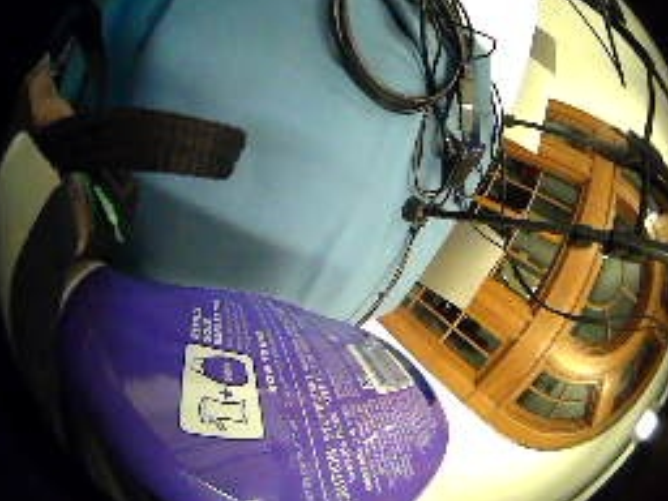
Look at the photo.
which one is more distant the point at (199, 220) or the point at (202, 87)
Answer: point at (199, 220)
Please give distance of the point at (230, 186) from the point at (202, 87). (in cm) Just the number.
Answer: 6.7
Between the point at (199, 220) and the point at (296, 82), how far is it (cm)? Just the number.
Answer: 11.4
